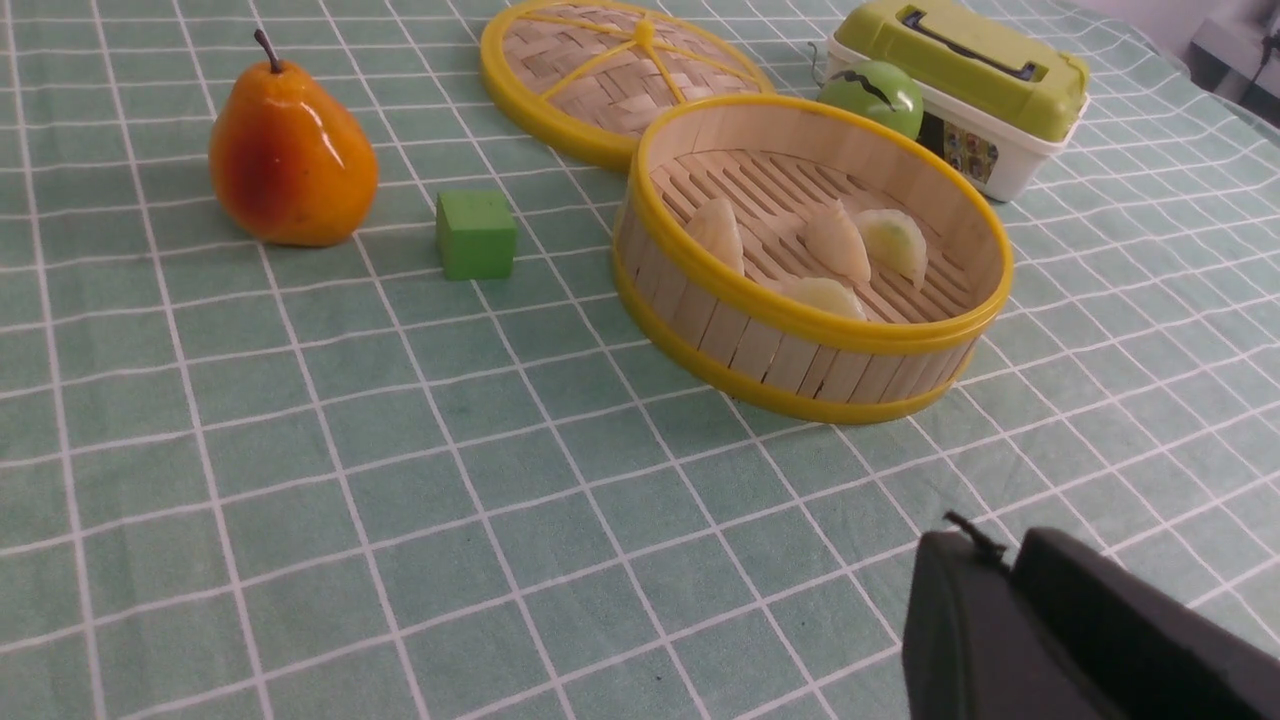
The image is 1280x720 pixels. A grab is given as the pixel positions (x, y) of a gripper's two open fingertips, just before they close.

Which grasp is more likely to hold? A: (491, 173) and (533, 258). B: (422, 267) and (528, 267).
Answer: B

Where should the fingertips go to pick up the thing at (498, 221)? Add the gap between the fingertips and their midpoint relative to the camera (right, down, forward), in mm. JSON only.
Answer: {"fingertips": [[417, 250], [521, 249]], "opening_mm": 58, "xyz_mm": [-97, -67, 498]}

